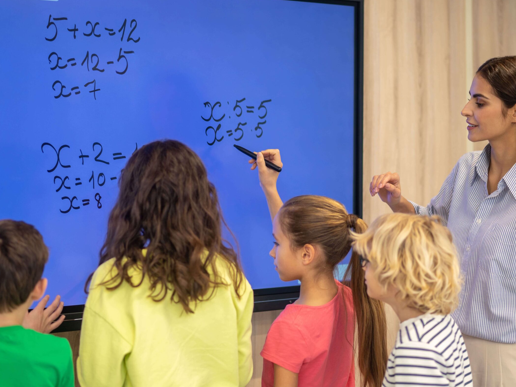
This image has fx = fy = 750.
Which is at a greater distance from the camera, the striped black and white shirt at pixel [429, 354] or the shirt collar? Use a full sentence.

For the striped black and white shirt at pixel [429, 354] versus the shirt collar, the deeper object is the shirt collar.

